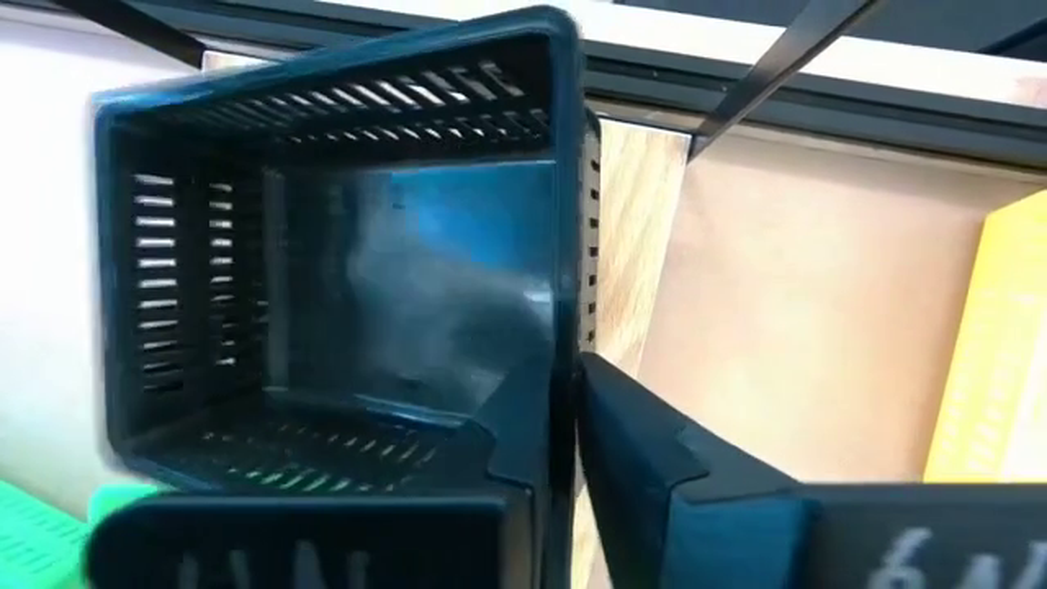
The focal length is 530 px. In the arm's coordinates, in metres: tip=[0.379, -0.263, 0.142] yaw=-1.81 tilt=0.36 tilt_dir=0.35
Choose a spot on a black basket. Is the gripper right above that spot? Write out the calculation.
Black basket: pixel (350, 188)
Going straight down, the gripper lands at: (606, 328)
Error right in the image ≈ -0.093 m
Error up in the image ≈ 0.053 m
Image right, in the arm's axes = (cos(yaw), sin(yaw)) = (cos(-1.81), sin(-1.81)) = (-0.237, -0.972)
Image up, in the arm's axes = (-sin(yaw), cos(yaw)) = (0.972, -0.237)
Move = error right × image right + error up × image up = -0.093 × (-0.237, -0.972) + 0.053 × (0.972, -0.237) = (0.074, 0.078) m
New position = tip + move = (0.379, -0.263) + (0.074, 0.078) = (0.453, -0.185) m
Distance to move = √(0.074² + 0.078²) = 0.108 m
Lined up (within 0.02 m)? 0.108 ≥ 0.02, so no
